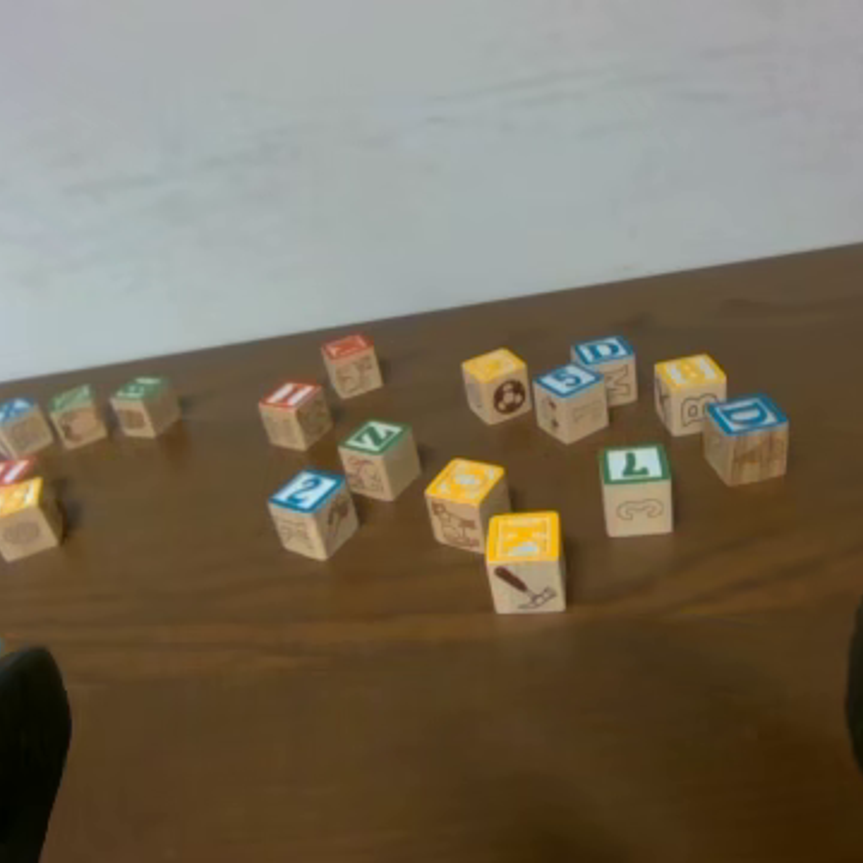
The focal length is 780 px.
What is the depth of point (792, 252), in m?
0.60
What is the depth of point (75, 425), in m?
0.53
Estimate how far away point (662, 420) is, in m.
0.43
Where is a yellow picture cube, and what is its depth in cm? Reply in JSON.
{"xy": [523, 557], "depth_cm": 31.8}
